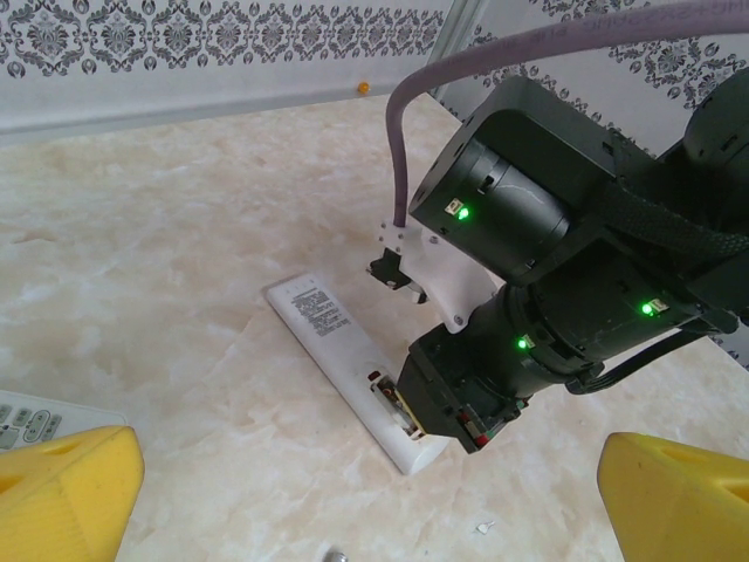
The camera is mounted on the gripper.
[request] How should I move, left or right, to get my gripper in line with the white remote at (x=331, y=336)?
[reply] left
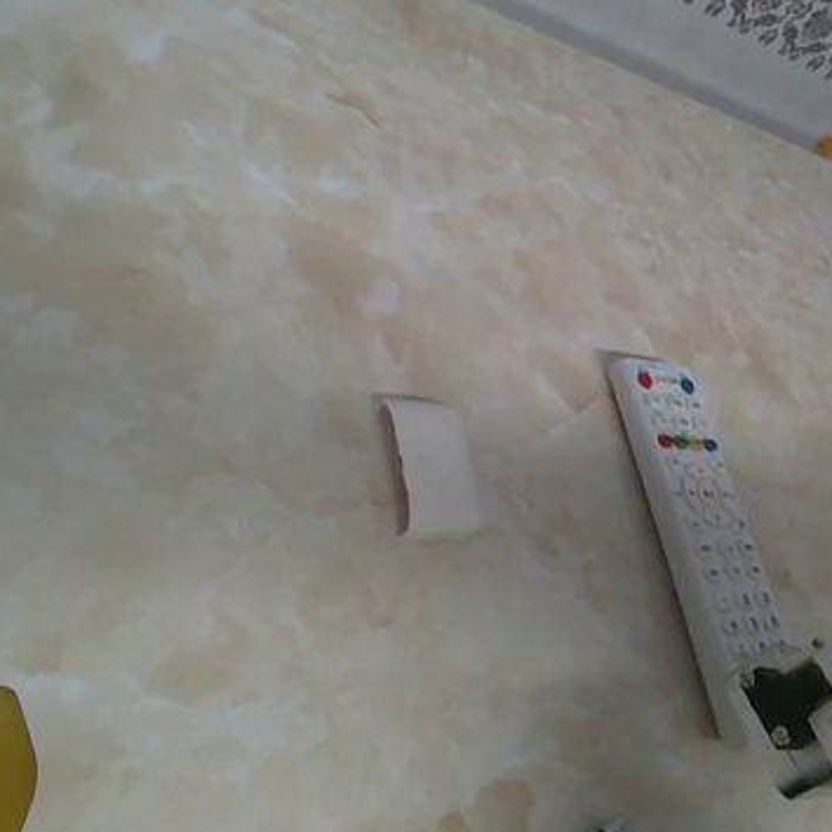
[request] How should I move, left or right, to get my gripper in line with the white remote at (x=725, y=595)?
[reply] right
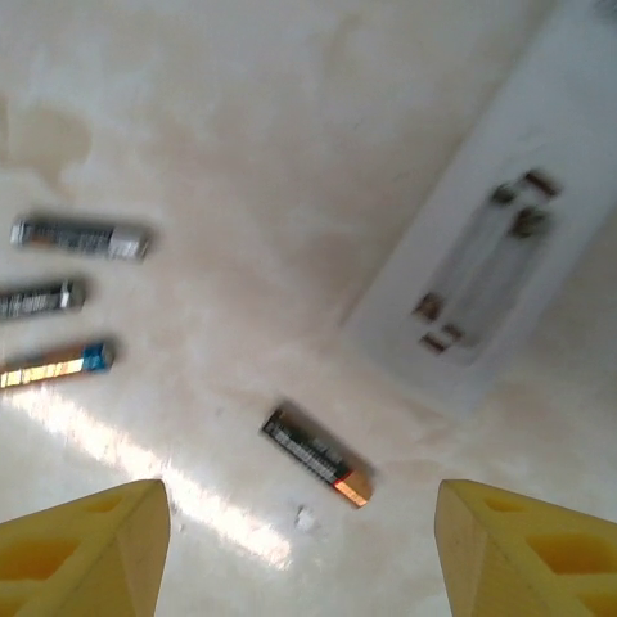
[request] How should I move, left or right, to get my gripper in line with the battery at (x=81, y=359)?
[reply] left
